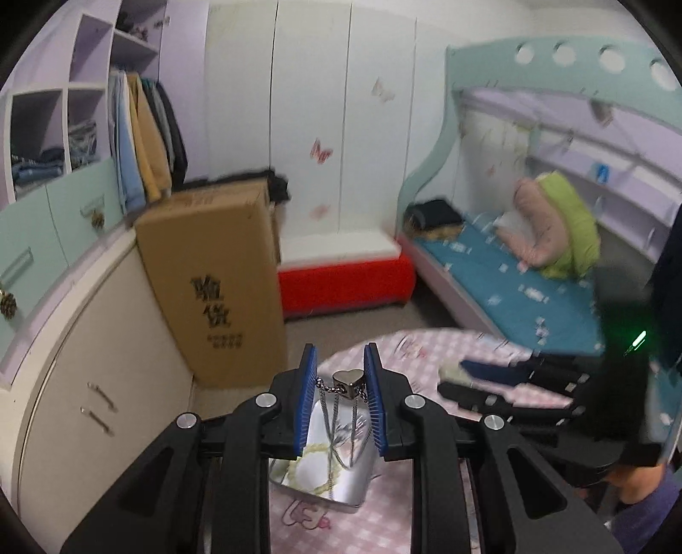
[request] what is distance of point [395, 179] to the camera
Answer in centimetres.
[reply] approx. 148 cm
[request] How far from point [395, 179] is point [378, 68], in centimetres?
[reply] approx. 70 cm
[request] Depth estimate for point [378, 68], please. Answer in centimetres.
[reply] approx. 107 cm
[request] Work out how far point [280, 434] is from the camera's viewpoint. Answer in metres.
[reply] approx. 0.07 m
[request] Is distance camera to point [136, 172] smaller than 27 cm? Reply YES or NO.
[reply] NO
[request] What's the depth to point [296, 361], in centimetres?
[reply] approx. 125 cm
